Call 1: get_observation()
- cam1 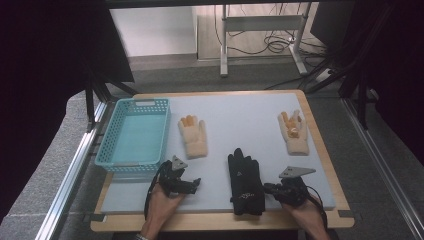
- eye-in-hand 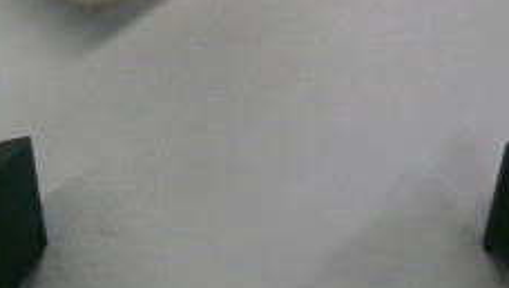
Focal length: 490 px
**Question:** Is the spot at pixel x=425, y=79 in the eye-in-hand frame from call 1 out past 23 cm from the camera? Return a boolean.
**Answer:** False

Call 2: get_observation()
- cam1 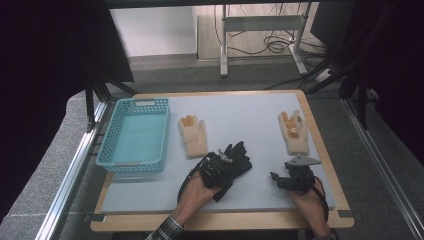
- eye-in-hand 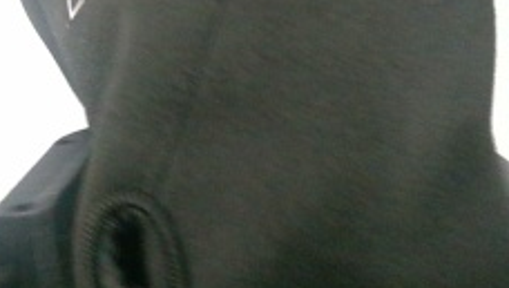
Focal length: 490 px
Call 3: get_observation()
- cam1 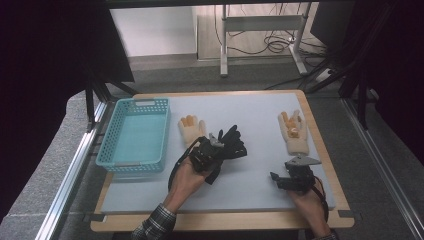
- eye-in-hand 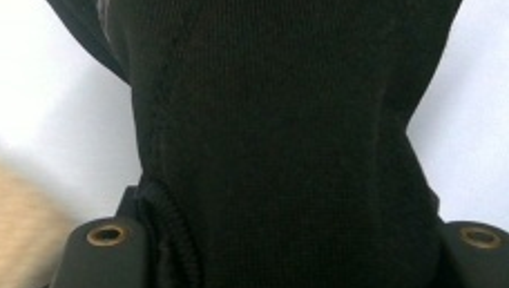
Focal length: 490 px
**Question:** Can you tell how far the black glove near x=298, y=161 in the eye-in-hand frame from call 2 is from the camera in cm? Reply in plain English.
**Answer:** The black glove near x=298, y=161 in the eye-in-hand frame from call 2 lies at roughly 7.2 cm from the camera.

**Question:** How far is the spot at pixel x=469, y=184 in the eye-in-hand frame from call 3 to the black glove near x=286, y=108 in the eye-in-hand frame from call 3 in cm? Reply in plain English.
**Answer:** In the real scene, the spot at pixel x=469, y=184 in the eye-in-hand frame from call 3 and the black glove near x=286, y=108 in the eye-in-hand frame from call 3 are separated by 12.5 cm, point to point.

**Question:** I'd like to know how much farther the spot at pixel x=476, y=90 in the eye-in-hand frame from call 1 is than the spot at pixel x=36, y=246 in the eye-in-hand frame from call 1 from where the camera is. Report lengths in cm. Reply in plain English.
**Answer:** Taking the spot at pixel x=36, y=246 in the eye-in-hand frame from call 1 as the reference, the spot at pixel x=476, y=90 in the eye-in-hand frame from call 1 is farther away by 3.1 cm.

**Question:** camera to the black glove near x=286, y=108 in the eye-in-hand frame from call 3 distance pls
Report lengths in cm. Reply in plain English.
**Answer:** The camera depth at the black glove near x=286, y=108 in the eye-in-hand frame from call 3 is 7.4 cm.

